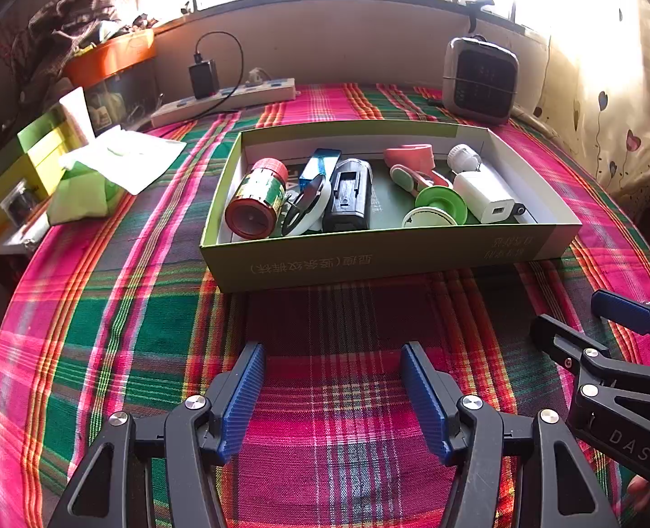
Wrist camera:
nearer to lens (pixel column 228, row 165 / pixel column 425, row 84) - Pixel column 228, row 165.
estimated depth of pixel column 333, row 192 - 168 millimetres.
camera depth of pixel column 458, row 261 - 146 millimetres.
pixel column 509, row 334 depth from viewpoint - 124 millimetres.
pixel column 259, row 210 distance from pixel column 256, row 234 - 18 millimetres.
